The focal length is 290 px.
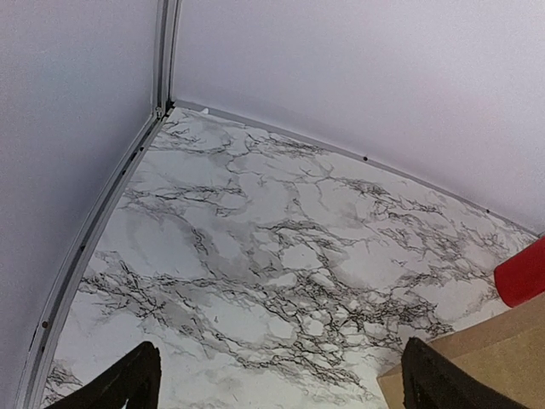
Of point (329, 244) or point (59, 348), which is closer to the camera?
point (59, 348)

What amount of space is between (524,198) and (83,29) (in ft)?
3.23

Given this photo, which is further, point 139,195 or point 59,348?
point 139,195

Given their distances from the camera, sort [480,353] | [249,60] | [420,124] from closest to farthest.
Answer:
[480,353]
[249,60]
[420,124]

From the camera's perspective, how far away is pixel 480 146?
511 millimetres

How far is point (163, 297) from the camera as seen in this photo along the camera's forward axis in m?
0.31

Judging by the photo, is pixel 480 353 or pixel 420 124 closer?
pixel 480 353

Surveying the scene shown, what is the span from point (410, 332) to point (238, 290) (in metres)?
0.26

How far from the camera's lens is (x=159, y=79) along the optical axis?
18.66 inches

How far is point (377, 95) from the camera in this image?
0.48 m

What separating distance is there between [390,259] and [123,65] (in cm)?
50.8

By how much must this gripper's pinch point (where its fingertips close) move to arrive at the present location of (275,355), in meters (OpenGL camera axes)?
(-0.004, -0.115, -0.211)

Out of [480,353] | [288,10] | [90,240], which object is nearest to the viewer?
[480,353]

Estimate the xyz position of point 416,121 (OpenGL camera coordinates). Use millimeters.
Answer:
(274, 175, -503)

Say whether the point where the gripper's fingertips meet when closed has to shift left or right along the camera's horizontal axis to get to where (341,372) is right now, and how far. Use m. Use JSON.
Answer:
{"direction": "right", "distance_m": 0.078}

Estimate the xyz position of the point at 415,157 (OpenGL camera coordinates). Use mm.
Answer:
(299, 115, -571)

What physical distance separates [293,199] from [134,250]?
0.803 ft

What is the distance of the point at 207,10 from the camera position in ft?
1.27

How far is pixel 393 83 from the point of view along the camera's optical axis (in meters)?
0.45

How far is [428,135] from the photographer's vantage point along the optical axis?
52.3 cm

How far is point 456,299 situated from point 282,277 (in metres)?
0.32

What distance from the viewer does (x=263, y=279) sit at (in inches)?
14.02

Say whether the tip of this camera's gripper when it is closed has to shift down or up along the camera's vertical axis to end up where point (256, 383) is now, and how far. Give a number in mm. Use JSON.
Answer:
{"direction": "down", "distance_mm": 139}

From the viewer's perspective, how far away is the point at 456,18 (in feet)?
1.09

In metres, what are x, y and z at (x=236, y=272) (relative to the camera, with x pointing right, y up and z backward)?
(-0.052, -0.077, -0.352)

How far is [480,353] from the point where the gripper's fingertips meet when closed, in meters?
0.23

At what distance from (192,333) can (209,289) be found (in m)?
0.06
